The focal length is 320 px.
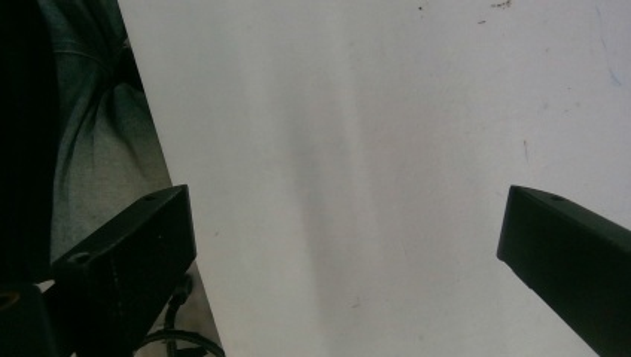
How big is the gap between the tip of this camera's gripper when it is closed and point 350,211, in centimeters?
10.9

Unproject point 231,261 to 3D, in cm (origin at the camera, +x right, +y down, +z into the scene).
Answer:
(-5.7, 5.7, 22.1)

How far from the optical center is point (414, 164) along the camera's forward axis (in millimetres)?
216

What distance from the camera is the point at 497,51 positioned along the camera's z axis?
0.21 metres

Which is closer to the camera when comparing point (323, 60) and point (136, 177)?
point (323, 60)

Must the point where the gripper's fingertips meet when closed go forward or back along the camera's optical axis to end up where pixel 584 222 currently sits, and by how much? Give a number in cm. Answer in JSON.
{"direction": "back", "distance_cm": 4.1}

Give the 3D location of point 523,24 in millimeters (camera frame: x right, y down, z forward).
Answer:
(134, -99, 207)

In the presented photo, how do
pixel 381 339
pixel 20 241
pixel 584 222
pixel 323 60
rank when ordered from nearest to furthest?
pixel 584 222 < pixel 323 60 < pixel 381 339 < pixel 20 241

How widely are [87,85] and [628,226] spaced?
47.8cm

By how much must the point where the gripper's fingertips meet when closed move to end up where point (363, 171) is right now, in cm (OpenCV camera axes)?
(2.4, -1.1, 10.4)

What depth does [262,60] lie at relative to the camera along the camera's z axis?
8.18 inches

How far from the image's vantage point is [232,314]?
0.740 feet

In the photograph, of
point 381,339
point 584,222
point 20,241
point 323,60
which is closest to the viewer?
point 584,222

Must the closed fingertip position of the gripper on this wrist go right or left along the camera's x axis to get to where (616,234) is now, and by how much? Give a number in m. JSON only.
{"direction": "right", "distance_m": 0.054}

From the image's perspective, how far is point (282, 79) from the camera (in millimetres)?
209

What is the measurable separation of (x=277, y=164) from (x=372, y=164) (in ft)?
0.21

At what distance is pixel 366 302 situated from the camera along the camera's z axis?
8.90 inches

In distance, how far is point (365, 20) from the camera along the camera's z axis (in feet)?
0.68

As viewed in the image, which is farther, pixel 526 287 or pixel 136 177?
pixel 136 177

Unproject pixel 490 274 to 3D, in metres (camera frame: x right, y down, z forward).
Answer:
(0.123, 0.067, 0.225)

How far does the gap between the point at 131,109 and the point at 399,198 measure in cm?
28.6

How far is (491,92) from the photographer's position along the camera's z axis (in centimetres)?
21.2

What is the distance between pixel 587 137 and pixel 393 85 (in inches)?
5.34

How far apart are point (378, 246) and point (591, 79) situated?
7.01 inches

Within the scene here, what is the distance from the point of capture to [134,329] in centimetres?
6.8

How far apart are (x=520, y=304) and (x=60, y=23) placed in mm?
469

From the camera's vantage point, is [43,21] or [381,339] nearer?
[381,339]
